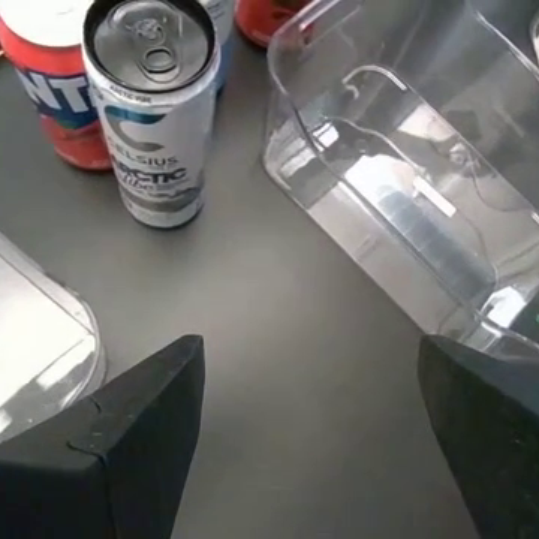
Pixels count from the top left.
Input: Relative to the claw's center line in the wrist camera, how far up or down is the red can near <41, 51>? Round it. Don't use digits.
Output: up: eight centimetres
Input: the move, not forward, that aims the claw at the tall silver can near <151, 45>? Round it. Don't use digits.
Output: left: six centimetres, up: eight centimetres
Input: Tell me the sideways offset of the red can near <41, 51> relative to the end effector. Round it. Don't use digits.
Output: left: twelve centimetres
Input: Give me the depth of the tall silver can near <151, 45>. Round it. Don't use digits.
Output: twenty centimetres
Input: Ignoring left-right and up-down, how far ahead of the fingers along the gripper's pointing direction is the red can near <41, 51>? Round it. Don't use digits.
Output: fifteen centimetres
